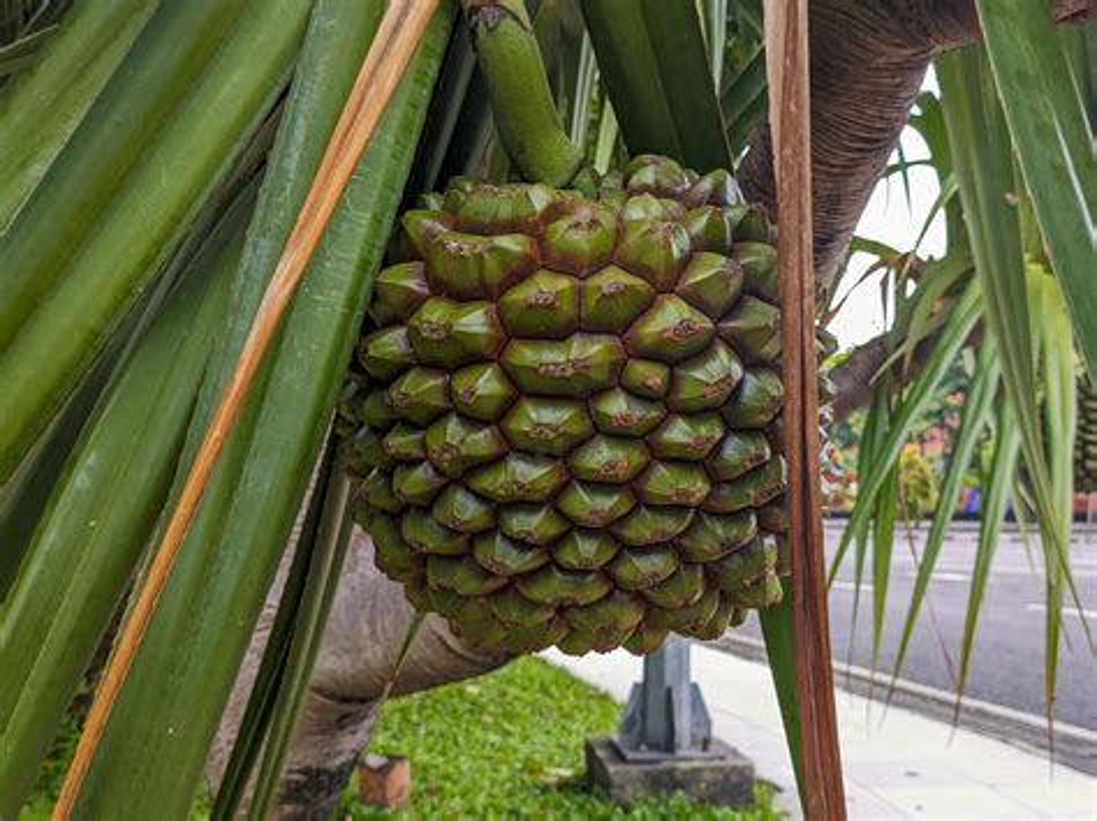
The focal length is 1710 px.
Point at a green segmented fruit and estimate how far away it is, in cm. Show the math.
Location: (572, 412)
Opposite edges: (551, 641), (614, 176)
Span in the image = sqrt((614 - 551)**2 + (641 - 176)**2) = 469 px
Actual span ~ 18.5 cm
Distance = focal length * actual span / span in the image = 1710 * 18.5 / 469 = 67.5 cm
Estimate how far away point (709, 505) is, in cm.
68.5
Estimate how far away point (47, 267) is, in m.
0.62
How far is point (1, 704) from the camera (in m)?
0.60
